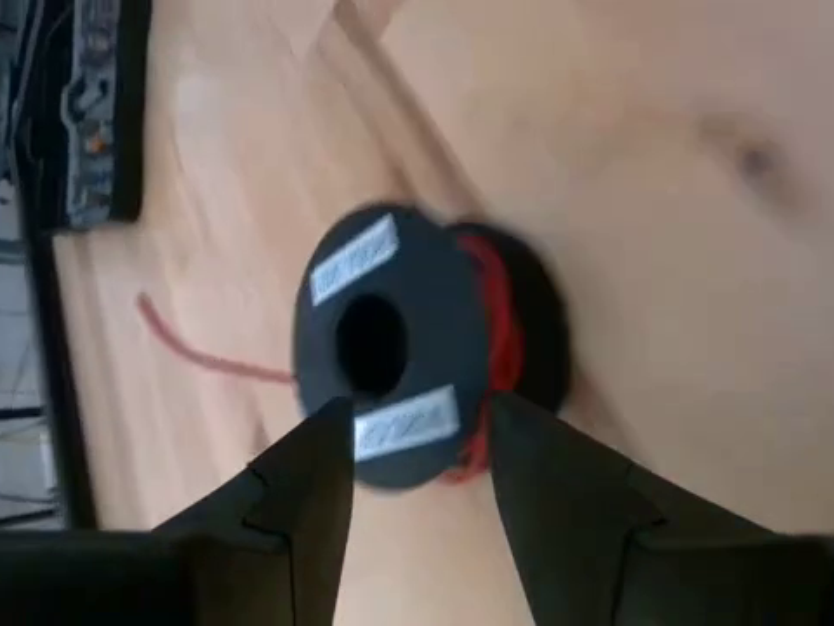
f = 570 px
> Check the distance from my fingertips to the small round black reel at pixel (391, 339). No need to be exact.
4 centimetres
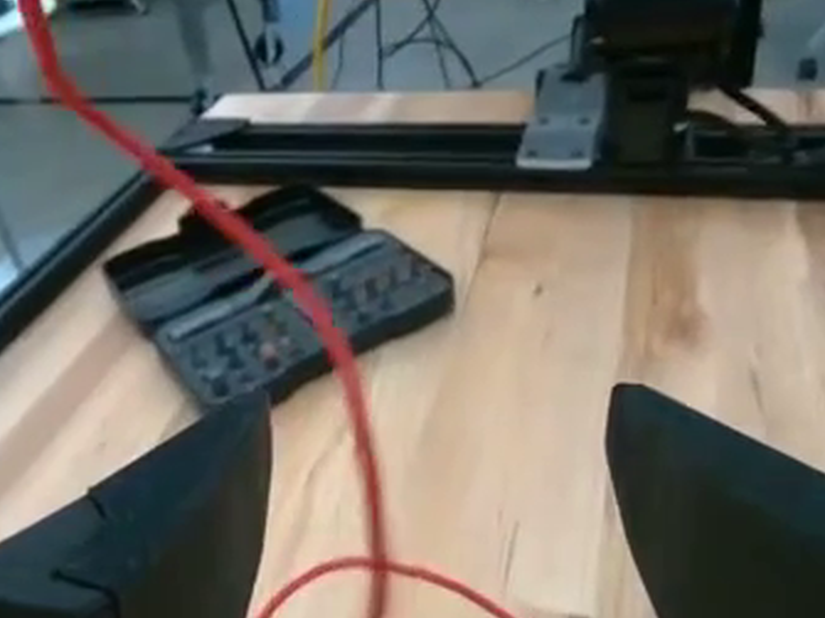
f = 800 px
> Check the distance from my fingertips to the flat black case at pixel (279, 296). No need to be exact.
36 centimetres
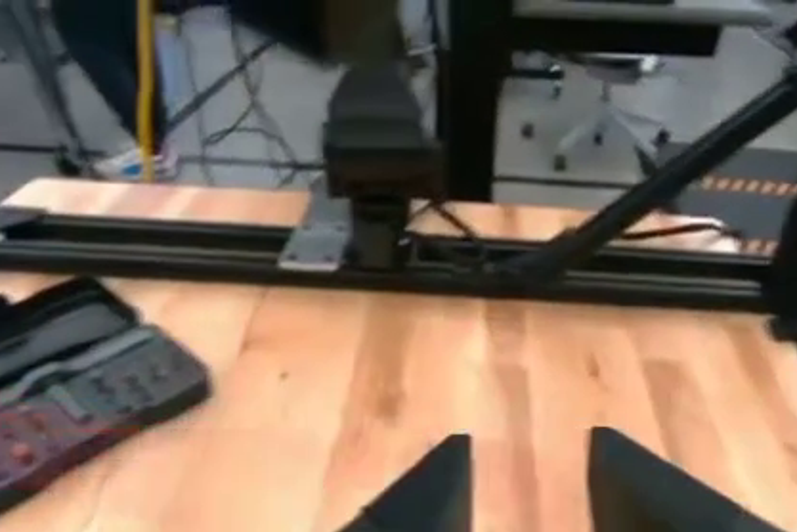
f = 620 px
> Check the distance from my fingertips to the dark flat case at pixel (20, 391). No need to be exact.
42 centimetres
